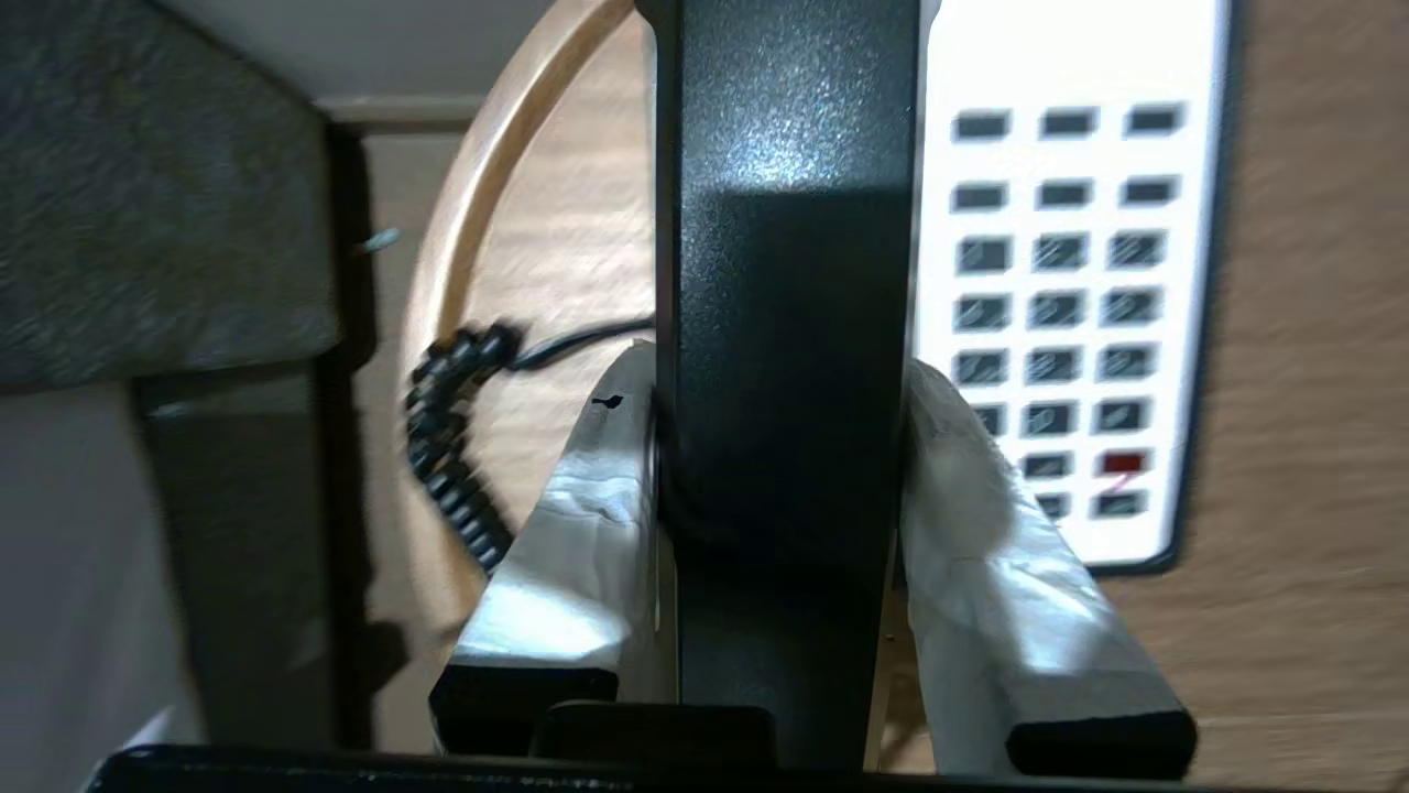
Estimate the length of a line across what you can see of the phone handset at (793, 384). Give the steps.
Physical size ≈ 4.0 cm
Opposite edges: (656, 384), (905, 384)
Size in the image = 905 - 656 = 249 px
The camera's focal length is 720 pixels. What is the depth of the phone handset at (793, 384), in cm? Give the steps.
Distance from the camera = focal length × physical size / size in the image = 720 × 4.0 / 249 = 11.6 cm
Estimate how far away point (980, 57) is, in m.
0.18
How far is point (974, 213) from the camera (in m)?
0.19
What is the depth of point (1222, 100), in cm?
18.0
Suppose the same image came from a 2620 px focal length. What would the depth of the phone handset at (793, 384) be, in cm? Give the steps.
Distance from the camera = focal length × physical size / size in the image = 2620 × 4.0 / 249 = 42.1 cm
